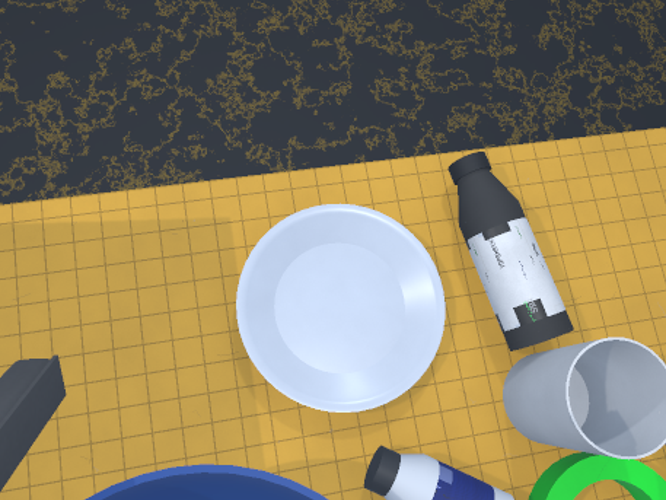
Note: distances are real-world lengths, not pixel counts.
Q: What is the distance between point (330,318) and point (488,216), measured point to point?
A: 13.6 centimeters
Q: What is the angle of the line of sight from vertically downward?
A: 16°
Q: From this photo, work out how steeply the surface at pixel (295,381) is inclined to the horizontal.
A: 28°
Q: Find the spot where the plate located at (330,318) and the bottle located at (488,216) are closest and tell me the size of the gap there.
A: 2.9 centimeters
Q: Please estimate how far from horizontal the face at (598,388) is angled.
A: 89°
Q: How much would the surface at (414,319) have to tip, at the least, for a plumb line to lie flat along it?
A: 63°
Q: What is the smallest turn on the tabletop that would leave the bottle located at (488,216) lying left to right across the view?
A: 70°
